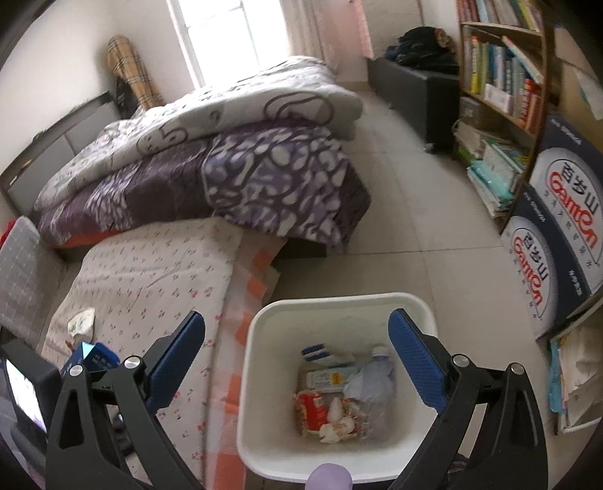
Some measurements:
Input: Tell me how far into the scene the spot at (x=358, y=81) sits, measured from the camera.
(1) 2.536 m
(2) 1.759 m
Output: 2
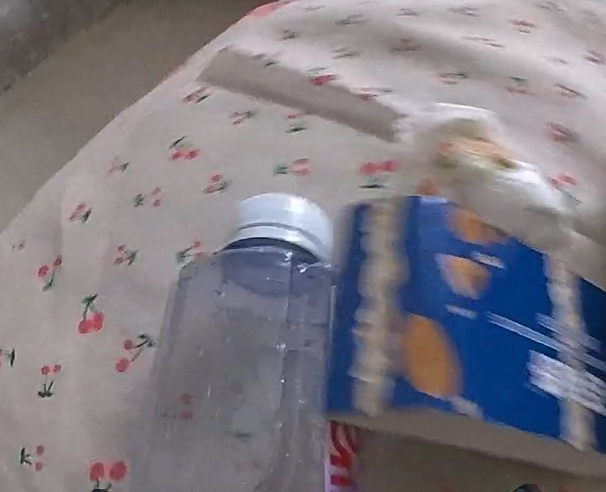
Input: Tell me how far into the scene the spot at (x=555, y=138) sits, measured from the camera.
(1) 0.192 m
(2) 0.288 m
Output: 1
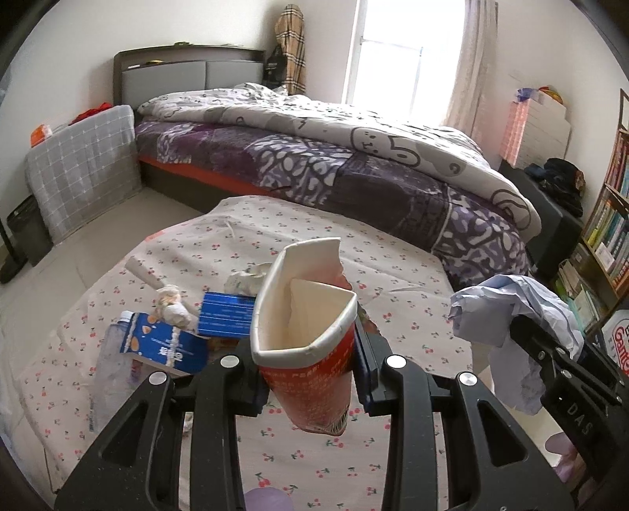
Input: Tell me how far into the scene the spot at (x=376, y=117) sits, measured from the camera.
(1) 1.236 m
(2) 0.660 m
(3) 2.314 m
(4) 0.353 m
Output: 1
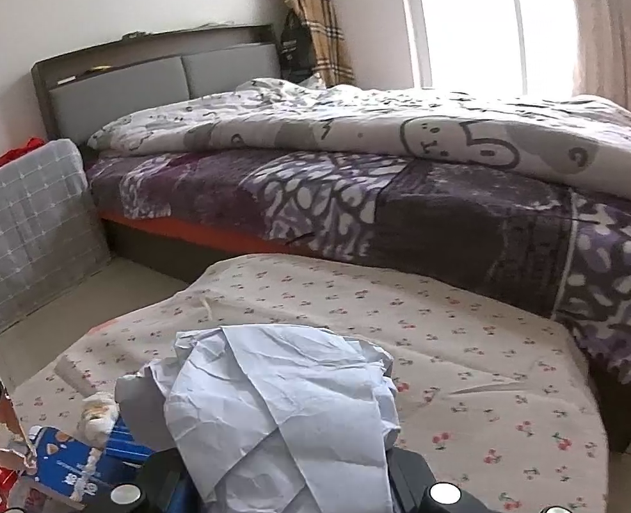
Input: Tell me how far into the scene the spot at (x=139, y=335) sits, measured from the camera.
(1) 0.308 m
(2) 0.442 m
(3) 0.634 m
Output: 2
